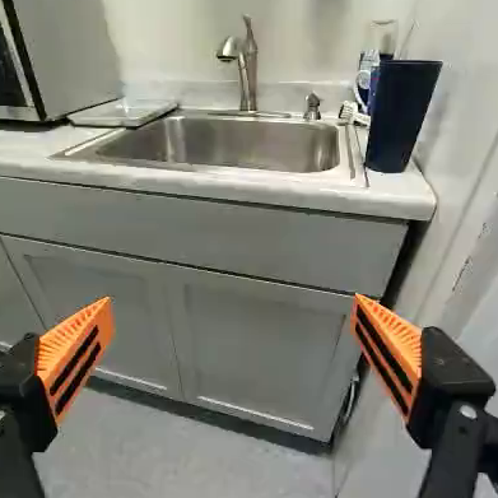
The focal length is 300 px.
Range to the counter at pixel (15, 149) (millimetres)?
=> about 696 millimetres
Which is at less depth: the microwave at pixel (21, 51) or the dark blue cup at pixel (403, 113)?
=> the dark blue cup
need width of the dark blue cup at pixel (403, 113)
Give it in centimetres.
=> about 8 centimetres
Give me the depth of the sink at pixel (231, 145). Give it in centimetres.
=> about 94 centimetres
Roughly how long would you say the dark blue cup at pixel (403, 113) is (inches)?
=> about 7 inches
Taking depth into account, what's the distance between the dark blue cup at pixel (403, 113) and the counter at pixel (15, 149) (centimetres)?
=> about 80 centimetres
